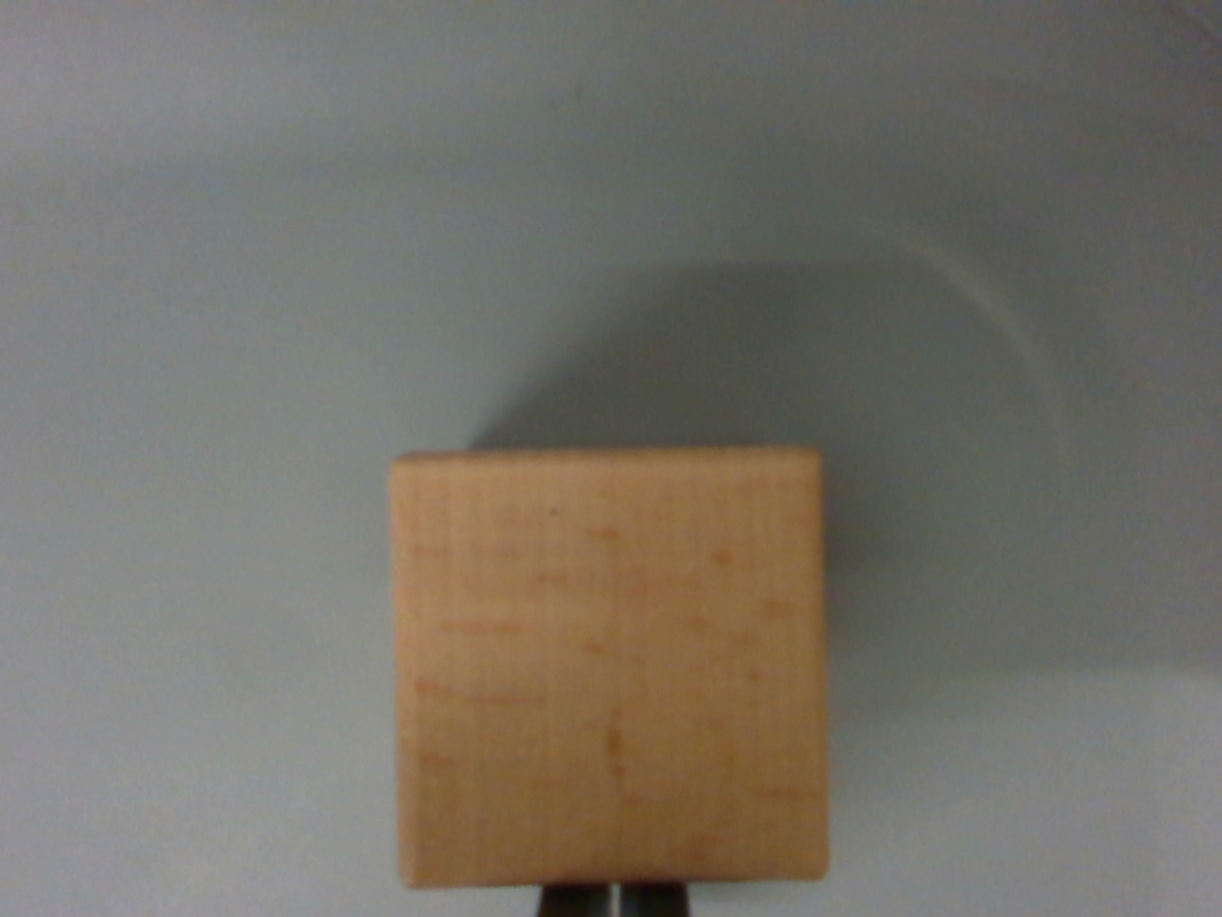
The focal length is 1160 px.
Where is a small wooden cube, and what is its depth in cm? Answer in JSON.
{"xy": [613, 669], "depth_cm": 11.9}
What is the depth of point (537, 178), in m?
0.15
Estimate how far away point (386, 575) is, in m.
0.16
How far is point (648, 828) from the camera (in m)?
0.12
